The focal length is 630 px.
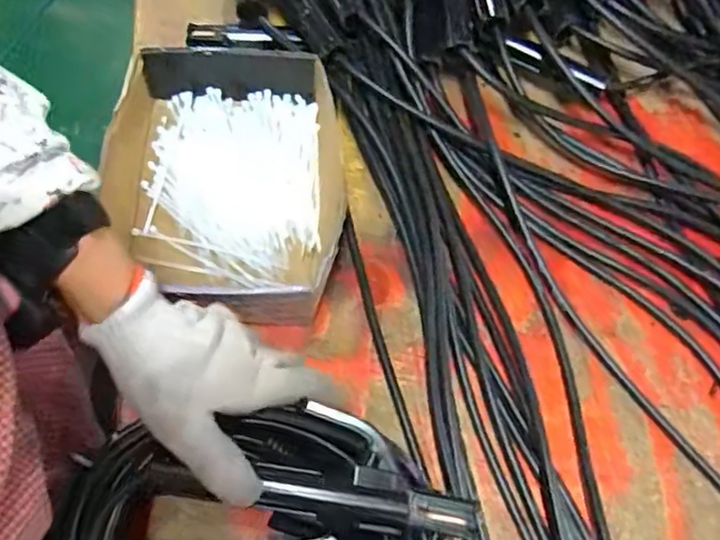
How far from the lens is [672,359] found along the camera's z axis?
56.1cm

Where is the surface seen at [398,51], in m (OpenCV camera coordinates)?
(0.034, -0.204, 0.604)

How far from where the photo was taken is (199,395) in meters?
0.348

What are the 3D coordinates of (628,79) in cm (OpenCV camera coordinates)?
(26.9, -19.3, 67.5)

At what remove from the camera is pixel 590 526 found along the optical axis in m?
0.481

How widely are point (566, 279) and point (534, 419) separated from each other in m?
0.134

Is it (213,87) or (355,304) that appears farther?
(213,87)

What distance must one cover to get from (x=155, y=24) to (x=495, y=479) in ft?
1.831

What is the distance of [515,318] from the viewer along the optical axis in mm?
559

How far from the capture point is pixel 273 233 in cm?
55.8

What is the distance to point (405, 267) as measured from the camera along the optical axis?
574mm

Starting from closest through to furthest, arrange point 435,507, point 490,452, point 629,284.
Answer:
point 435,507 < point 490,452 < point 629,284

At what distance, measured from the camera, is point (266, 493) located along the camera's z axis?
0.367 metres

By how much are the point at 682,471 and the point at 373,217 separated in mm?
328

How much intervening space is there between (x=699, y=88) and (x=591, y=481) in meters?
0.416

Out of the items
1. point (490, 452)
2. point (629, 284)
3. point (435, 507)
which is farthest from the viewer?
point (629, 284)

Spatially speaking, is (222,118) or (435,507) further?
(222,118)

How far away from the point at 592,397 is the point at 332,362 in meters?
0.218

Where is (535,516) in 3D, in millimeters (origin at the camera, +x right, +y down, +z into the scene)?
(132, 187, 487)

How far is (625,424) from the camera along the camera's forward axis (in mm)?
536

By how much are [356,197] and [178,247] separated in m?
0.172

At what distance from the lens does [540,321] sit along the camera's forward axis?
22.03 inches

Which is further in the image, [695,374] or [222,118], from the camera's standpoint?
[222,118]
